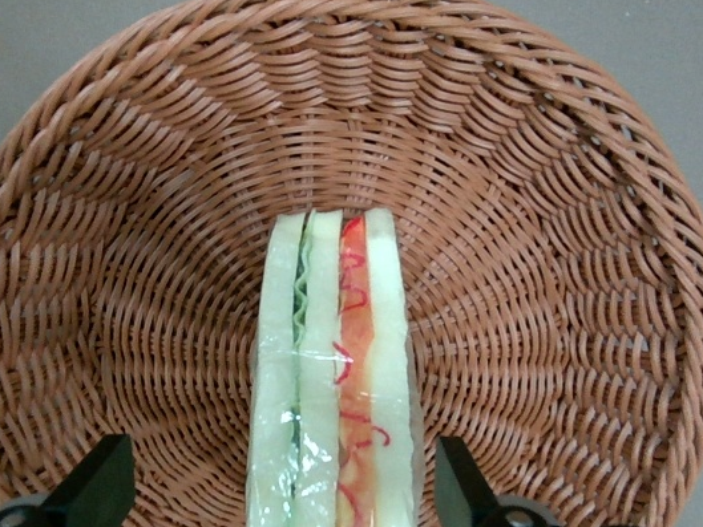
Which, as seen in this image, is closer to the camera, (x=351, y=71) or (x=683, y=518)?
(x=351, y=71)

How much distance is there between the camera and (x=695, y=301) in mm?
189

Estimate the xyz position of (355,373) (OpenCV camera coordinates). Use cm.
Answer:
(0.1, 3.6, 16.6)

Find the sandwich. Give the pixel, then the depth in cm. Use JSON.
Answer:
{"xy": [330, 405], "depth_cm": 16.1}

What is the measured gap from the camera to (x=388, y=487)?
0.151m

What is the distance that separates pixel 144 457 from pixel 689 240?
24.7cm

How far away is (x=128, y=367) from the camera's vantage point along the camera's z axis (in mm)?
231

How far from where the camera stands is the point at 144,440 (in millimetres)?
238

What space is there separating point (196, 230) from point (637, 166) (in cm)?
17.0

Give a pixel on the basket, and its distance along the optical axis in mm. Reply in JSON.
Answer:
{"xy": [96, 218], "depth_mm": 209}

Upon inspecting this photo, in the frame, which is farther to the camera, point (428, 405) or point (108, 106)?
point (428, 405)

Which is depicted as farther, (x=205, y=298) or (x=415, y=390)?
(x=205, y=298)

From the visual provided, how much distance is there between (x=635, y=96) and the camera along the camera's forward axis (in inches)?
9.03

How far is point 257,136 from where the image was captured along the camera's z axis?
0.706 feet

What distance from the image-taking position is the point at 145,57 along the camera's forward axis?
0.552 ft

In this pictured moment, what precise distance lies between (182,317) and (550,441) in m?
0.181

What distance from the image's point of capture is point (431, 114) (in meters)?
0.211

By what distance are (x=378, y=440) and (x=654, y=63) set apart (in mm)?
197

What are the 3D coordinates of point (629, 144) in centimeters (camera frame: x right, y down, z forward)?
(9.4, -4.0, 18.0)
